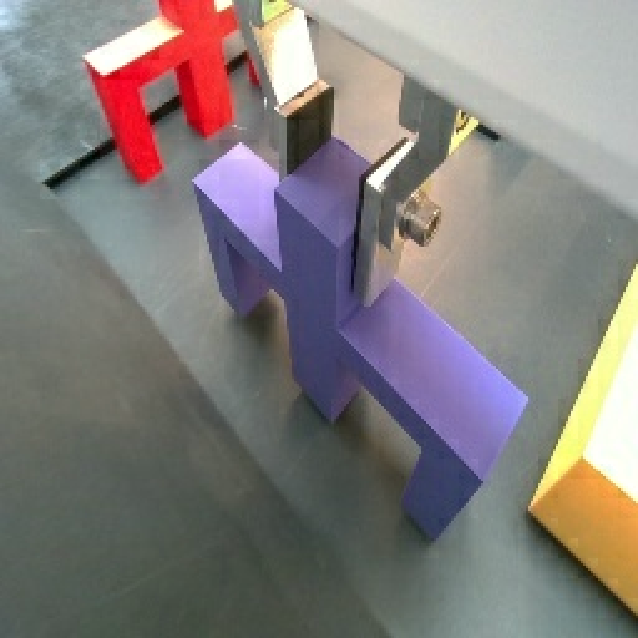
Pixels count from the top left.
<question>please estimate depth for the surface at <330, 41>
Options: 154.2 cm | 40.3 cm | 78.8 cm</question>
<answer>40.3 cm</answer>
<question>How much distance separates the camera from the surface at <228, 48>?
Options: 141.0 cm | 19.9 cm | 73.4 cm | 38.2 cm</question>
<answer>38.2 cm</answer>
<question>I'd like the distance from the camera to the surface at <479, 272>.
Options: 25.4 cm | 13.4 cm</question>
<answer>25.4 cm</answer>
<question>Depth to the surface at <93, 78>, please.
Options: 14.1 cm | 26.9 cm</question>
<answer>26.9 cm</answer>
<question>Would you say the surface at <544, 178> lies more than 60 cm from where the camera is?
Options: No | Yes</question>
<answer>No</answer>
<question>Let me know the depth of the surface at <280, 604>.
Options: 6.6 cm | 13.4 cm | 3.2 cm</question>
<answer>13.4 cm</answer>
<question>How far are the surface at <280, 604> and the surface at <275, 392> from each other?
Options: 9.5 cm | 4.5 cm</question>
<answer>9.5 cm</answer>
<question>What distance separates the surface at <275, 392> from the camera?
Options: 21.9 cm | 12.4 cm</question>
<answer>21.9 cm</answer>
